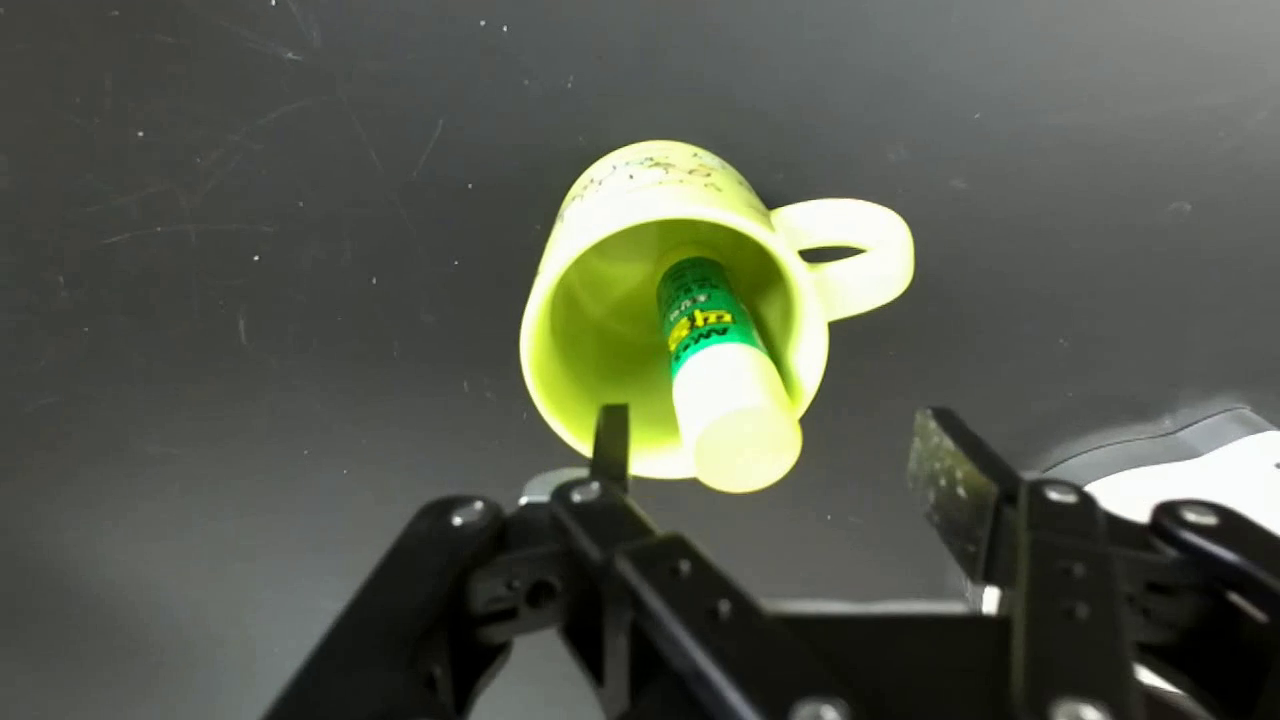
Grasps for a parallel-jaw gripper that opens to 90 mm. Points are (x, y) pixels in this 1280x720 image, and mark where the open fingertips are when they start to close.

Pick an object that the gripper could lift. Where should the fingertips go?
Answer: [[703, 496], [844, 252]]

